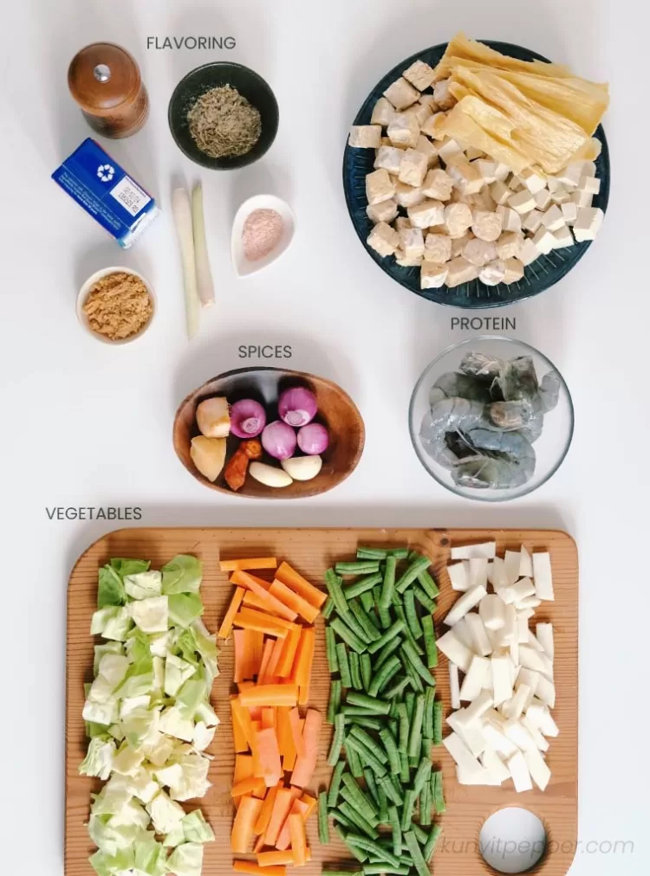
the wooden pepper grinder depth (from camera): 1005 millimeters
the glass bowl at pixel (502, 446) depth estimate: 1015 millimeters
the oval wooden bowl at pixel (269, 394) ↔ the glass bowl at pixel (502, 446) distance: 235 millimeters
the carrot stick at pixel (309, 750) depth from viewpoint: 1085 millimeters
